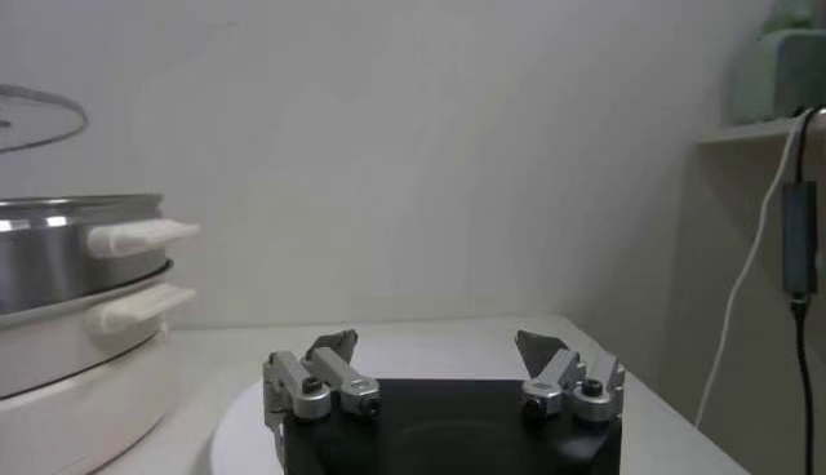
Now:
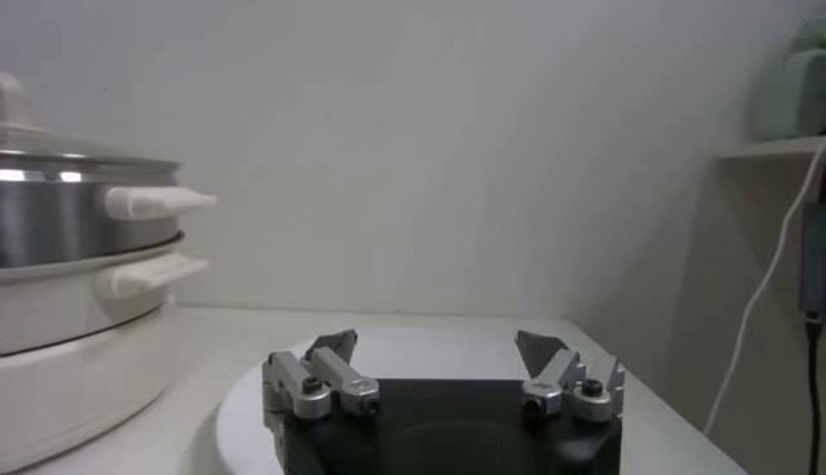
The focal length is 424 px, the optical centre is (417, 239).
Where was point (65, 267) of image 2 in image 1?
[54, 309]
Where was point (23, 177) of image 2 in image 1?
[10, 227]
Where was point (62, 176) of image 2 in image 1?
[48, 221]
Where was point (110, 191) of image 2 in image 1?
[91, 232]
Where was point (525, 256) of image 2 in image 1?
[514, 255]
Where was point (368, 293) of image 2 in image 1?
[362, 303]
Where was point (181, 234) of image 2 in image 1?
[170, 263]
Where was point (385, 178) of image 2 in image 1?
[370, 190]
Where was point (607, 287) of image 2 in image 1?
[597, 279]
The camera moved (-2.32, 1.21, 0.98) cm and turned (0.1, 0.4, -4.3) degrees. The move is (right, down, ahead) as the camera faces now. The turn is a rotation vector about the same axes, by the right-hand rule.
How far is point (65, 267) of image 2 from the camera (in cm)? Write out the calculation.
Match in image 1: (54, 309)
Lens distortion: small
Without the rotation = (54, 309) rotated by (-0.1, -0.4, 4.3) degrees = (44, 282)
Parallax in x = 44 - 65 = -21 px
Pixels from centre = 44 - 417 = -373 px
Depth = (focal length × move right - pixels from centre × move ahead) / parallax = (424 × (-2.32) - (-373) × 0.98) / (-21) = (-983.68 - (-365.54)) / (-21) = -618.14 / (-21) = 29.4 cm
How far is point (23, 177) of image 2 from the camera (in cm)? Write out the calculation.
Match in image 1: (10, 227)
Lens distortion: small
Without the rotation = (10, 227) rotated by (-0.1, -0.4, 4.3) degrees = (6, 197)
Parallax in y = 197 - 177 = 20 px
Pixels from centre = 197 - 239 = -42 px
Depth = (focal length × move down - pixels from centre × move ahead) / parallax = (424 × 1.21 - (-42) × 0.98) / 20 = (513.04 - (-41.16)) / 20 = 554.2 / 20 = 27.7 cm
